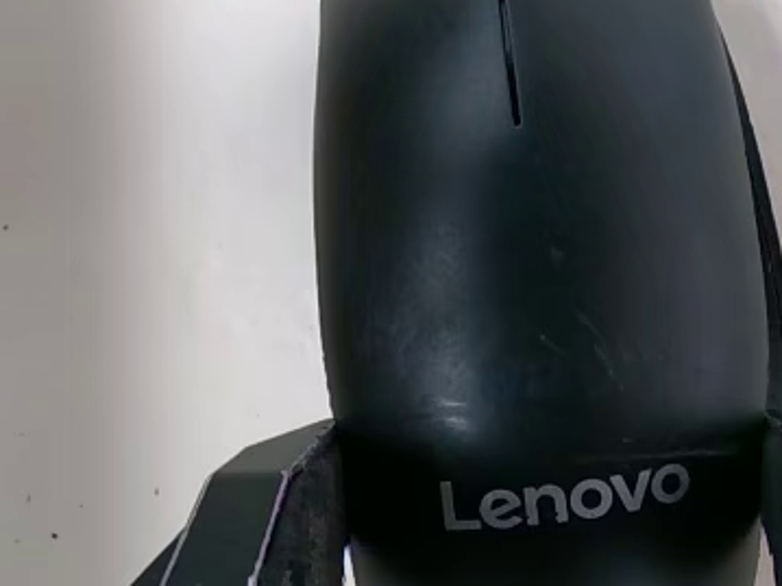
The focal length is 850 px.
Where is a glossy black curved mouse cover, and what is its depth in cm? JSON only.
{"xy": [541, 258], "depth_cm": 8.8}
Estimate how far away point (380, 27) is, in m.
0.10
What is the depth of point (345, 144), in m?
0.10
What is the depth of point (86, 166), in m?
0.14
